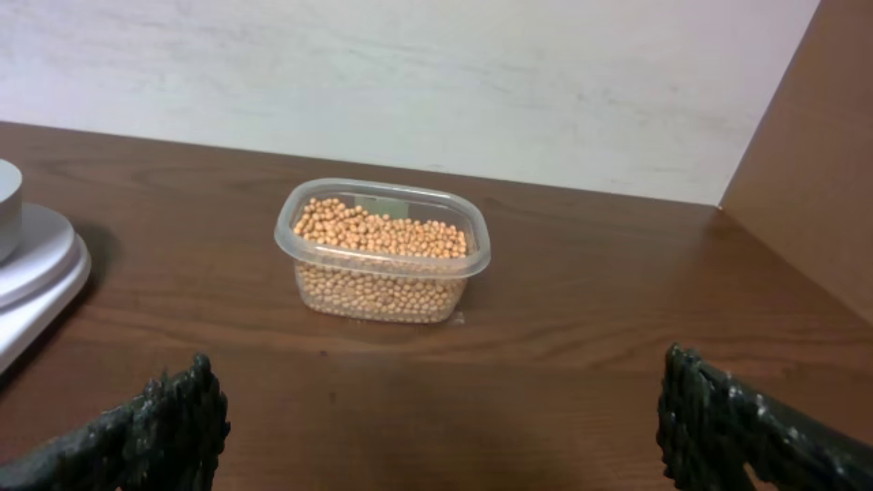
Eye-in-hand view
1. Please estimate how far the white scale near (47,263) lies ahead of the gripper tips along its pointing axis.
0.186 m
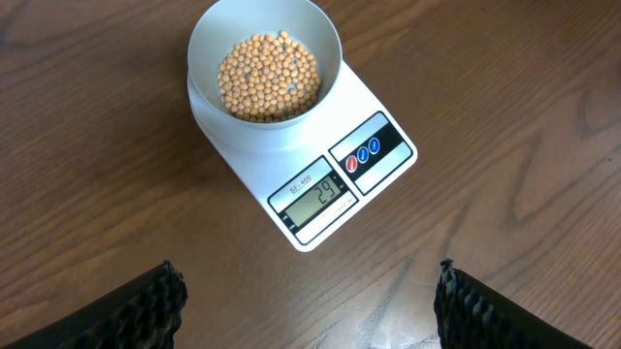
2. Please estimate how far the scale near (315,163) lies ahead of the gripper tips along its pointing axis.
0.199 m
